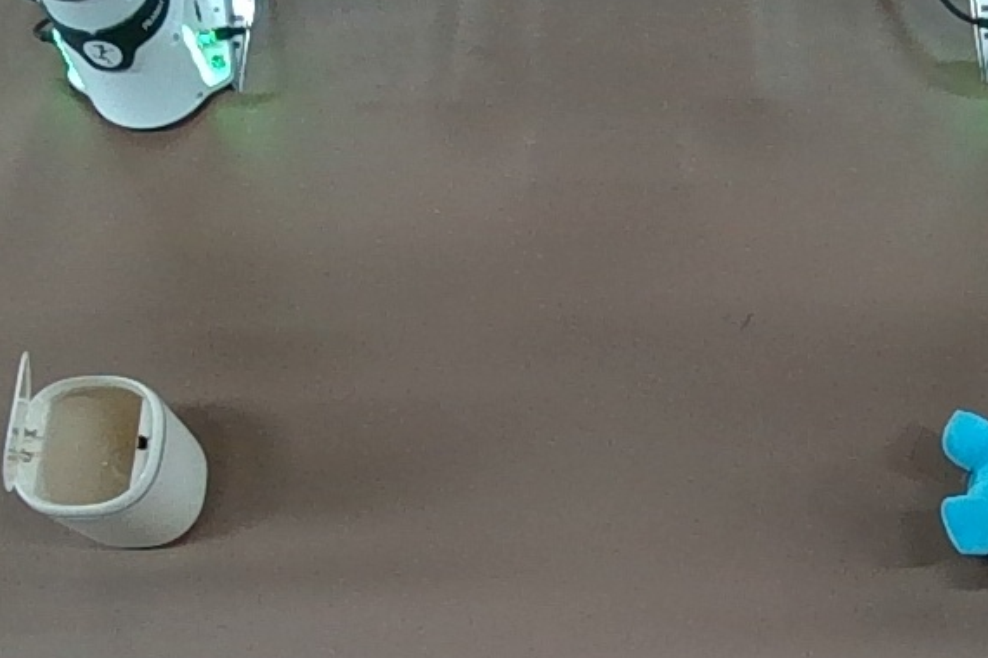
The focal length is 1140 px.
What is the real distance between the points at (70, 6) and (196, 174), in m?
0.205
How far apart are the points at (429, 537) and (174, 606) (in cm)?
25.2
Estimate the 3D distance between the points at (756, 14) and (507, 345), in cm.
50.3
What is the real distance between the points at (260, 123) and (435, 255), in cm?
27.1
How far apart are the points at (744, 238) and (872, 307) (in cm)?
15.6
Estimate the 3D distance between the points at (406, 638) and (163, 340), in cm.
42.2
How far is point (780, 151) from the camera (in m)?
1.269
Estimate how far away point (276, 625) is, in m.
1.089
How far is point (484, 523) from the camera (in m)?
1.125
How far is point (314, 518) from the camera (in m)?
1.132
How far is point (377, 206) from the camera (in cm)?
124.8
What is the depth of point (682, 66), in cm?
130.0
